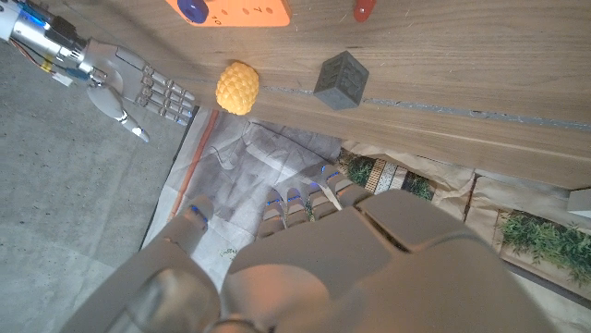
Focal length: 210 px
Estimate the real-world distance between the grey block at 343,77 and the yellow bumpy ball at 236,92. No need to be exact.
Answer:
0.22 m
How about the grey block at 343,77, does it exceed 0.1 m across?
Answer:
no
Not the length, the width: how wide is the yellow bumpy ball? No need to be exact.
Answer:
0.08 m
